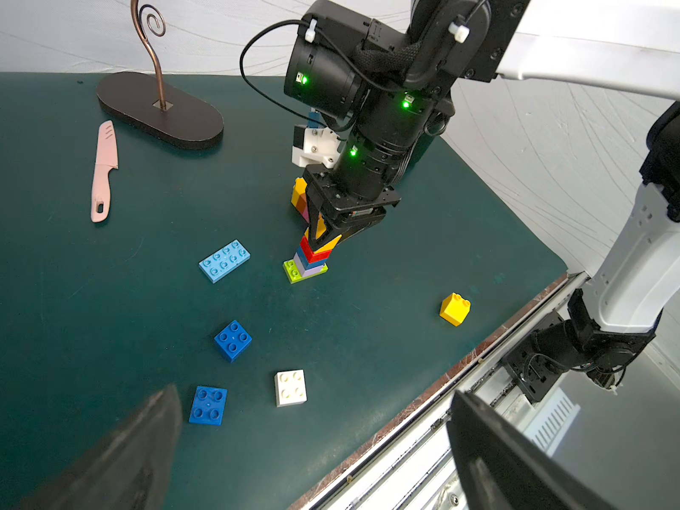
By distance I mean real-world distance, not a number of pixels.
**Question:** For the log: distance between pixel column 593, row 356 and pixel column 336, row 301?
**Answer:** 0.367 meters

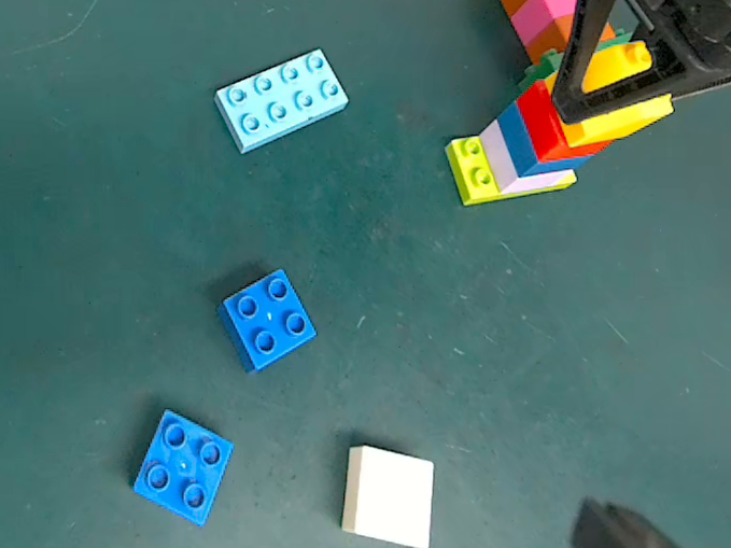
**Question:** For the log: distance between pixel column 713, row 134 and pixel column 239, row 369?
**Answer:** 0.306 meters

